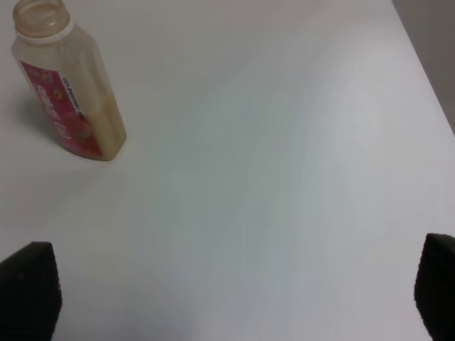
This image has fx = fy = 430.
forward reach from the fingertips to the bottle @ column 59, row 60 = 22 cm
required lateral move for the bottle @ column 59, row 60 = left
